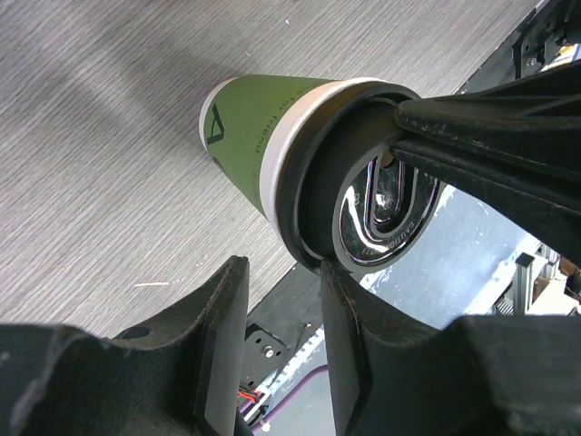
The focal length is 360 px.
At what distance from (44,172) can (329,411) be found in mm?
480

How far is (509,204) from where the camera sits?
10.1cm

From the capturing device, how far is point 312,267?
0.151 meters

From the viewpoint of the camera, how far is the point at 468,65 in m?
0.362

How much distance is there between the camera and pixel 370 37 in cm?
27.4

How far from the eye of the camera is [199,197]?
0.809 feet

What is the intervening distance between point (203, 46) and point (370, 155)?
0.137 metres

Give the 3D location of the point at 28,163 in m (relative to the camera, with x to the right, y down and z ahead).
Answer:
(-0.135, -0.029, 0.181)

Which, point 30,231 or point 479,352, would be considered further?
point 30,231

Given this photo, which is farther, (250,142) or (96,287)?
(96,287)

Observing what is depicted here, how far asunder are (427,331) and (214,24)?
202 millimetres

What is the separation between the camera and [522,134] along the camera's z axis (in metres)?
0.092

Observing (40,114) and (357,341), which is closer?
(357,341)

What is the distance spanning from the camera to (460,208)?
0.483m

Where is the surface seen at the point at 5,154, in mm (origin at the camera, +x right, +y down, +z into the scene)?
(-141, -32, 174)

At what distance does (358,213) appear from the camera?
0.472ft

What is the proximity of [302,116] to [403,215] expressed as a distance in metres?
0.064
